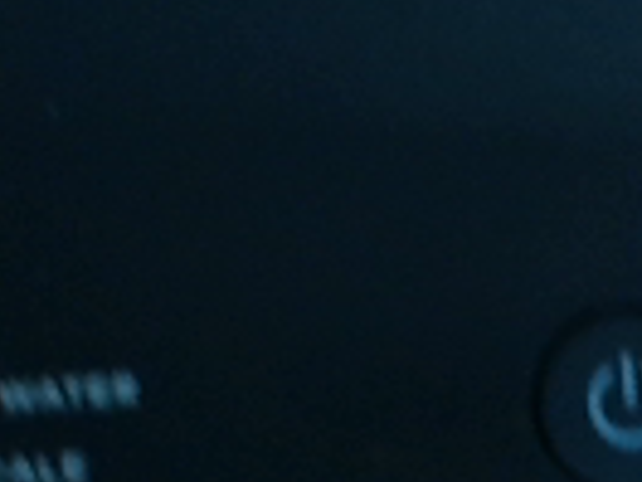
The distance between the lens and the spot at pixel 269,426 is 0.095 metres.
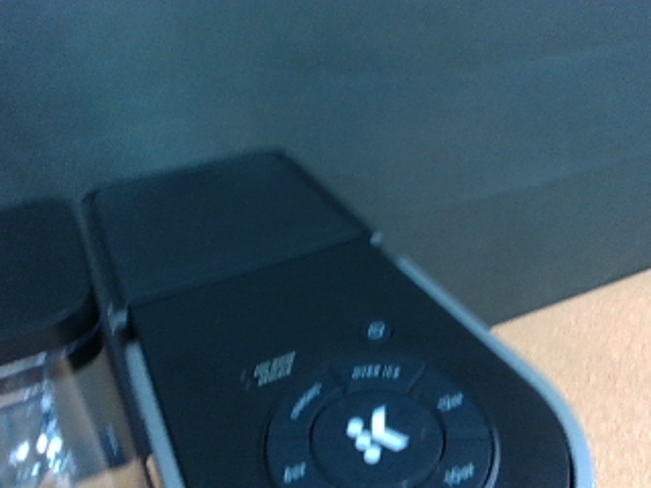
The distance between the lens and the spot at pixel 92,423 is 0.276 metres.
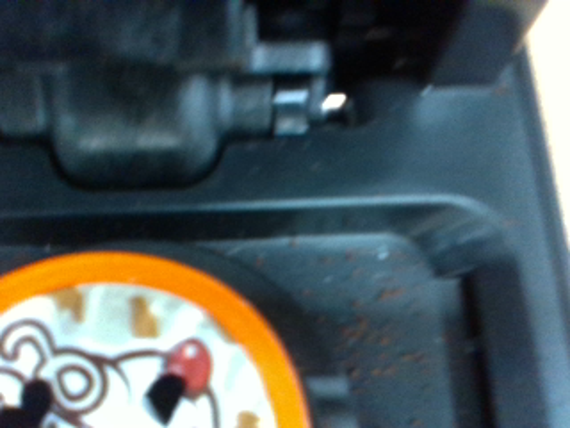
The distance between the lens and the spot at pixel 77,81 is 0.070 metres.
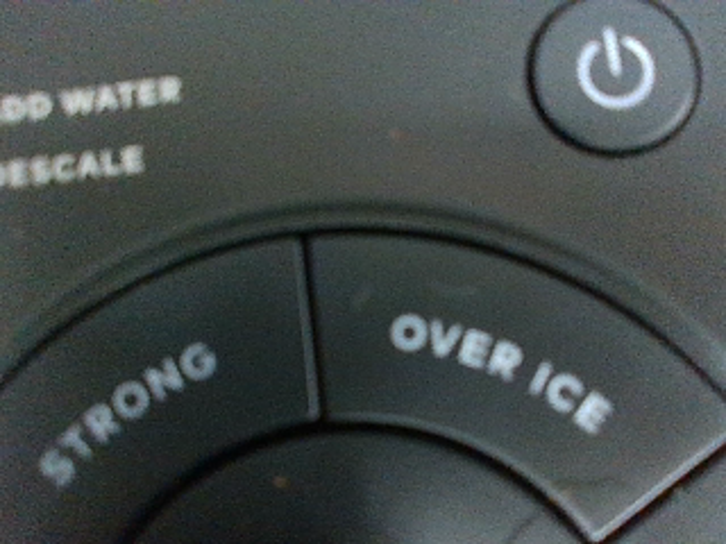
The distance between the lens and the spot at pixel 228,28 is 0.051 metres.
